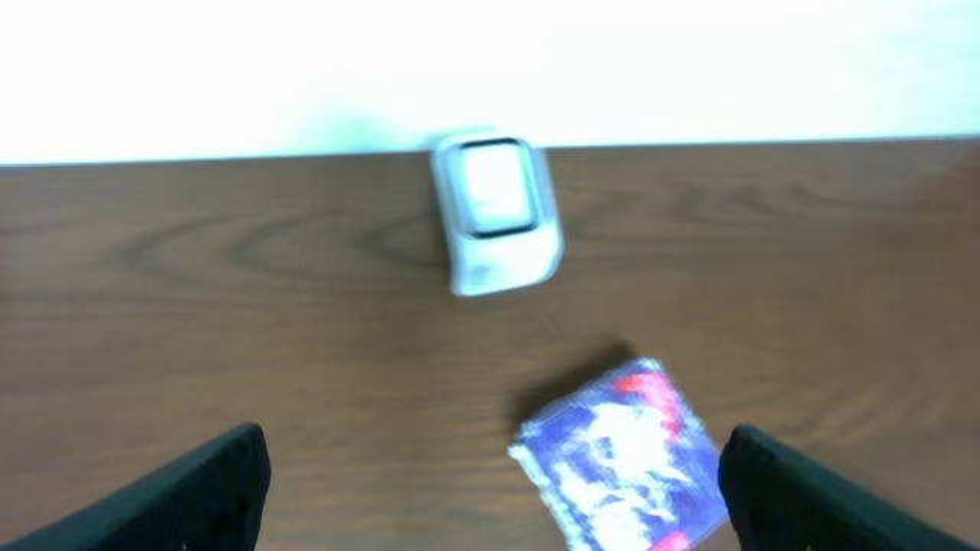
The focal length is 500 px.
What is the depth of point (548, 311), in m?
0.458
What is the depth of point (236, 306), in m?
0.410
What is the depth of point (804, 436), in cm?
44.6
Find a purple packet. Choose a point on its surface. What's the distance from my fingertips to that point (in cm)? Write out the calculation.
Where the fingertips would meet: pixel (489, 452), depth ≈ 9.5 cm
Purple packet: pixel (614, 452), depth ≈ 35.3 cm
Forward = object depth - fingertip depth = 35.3 - 9.5 = 25.8 cm
Right of the fingertips ≈ 8.6 cm
Down from the fingertips ≈ 9.2 cm
Straight-line distance = sqrt(forward^2 + right^2 + down^2) = sqrt(25.8^2 + 8.6^2 + 9.2^2) = 28.7 cm
